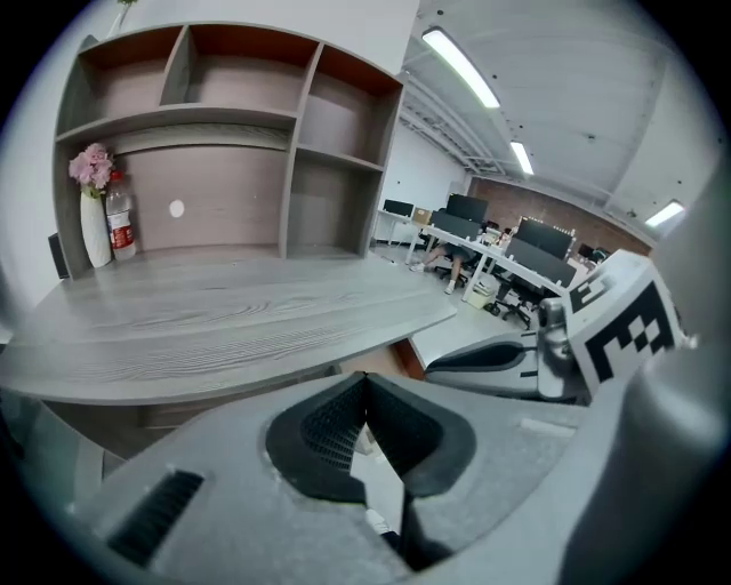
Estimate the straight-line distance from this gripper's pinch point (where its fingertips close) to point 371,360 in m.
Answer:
0.292

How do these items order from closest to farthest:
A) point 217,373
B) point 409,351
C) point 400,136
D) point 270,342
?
point 217,373, point 270,342, point 409,351, point 400,136

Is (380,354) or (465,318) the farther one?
(465,318)

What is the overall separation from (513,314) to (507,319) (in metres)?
0.403

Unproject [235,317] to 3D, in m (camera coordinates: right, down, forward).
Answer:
(-0.198, 0.044, 0.217)

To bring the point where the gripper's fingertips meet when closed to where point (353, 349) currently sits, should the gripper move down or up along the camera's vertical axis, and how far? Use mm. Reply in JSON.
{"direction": "down", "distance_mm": 30}

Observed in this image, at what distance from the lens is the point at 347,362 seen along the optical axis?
0.341m

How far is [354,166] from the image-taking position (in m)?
0.454

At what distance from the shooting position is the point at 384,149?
1.427 ft

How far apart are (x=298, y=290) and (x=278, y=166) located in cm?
39.0

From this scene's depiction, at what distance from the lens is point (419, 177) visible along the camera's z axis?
13.216 feet

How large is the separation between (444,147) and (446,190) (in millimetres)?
1288

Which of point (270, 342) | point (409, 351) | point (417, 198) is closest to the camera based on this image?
point (270, 342)

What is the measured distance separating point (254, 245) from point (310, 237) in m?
0.188

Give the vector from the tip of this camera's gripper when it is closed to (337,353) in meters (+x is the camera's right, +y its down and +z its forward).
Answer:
(-0.049, 0.032, 0.103)

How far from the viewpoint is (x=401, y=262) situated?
341.1cm

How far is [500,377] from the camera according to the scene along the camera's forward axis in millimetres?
101

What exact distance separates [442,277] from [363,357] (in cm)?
337.2

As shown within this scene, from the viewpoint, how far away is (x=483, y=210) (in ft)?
7.598

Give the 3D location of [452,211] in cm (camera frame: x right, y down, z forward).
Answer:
(147.9, -133.6, 271.3)

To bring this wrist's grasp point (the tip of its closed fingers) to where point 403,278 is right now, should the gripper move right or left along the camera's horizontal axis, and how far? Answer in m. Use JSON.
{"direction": "right", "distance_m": 0.094}

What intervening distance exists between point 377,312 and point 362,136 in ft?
1.923

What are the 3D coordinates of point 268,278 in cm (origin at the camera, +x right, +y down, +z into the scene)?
(-21.0, -2.0, 33.1)

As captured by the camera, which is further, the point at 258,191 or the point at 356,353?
the point at 258,191

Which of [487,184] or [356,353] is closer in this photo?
[356,353]

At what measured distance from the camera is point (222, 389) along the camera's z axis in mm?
129

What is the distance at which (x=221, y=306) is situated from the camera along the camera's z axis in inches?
8.80
